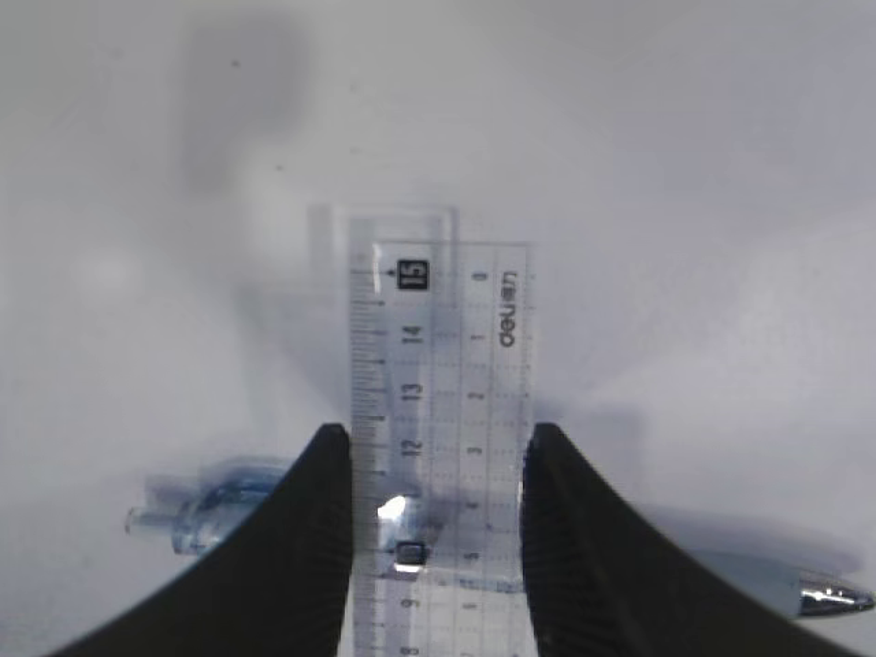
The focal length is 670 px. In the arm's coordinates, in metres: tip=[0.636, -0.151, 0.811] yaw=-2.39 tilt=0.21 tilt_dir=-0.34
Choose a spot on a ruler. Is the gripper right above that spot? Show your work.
Ruler: pixel (438, 314)
Spot straight below the gripper: (439, 415)
Gap right in the image ≈ -0.001 m
Gap up in the image ≈ 0.020 m
Image right, in the arm's axes = (cos(yaw), sin(yaw)) = (cos(-2.39), sin(-2.39)) = (-0.731, -0.683)
Image up, in the arm's axes = (-sin(yaw), cos(yaw)) = (0.683, -0.731)
Move = gap right * image right + gap up * image up = -0.001 * (-0.731, -0.683) + 0.020 * (0.683, -0.731) = (0.014, -0.014) m
Goal = tip + move = (0.636, -0.151) + (0.014, -0.014) = (0.650, -0.165) m
Length of the move = sqrt(0.014^2 + (-0.014)^2) = 0.01980 m
Lined up (within 0.02 m)? 0.01980 < 0.02, so yes
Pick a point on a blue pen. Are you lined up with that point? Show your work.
Blue pen: pixel (219, 500)
Spot straight below the gripper: (439, 415)
Gap right in the image ≈ -0.047 m
Gap up in the image ≈ -0.021 m
Image right, in the arm's axes = (cos(yaw), sin(yaw)) = (cos(-2.39), sin(-2.39)) = (-0.731, -0.683)
Image up, in the arm's axes = (-sin(yaw), cos(yaw)) = (0.683, -0.731)
Move = gap right * image right + gap up * image up = -0.047 * (-0.731, -0.683) + (-0.021) * (0.683, -0.731) = (0.020, 0.047) m
Goal = tip + move = (0.636, -0.151) + (0.020, 0.047) = (0.656, -0.104) m
Length of the move = sqrt(0.020^2 + 0.047^2) = 0.051 m
Lined up (within 0.02 m)? 0.051 >= 0.02, so no
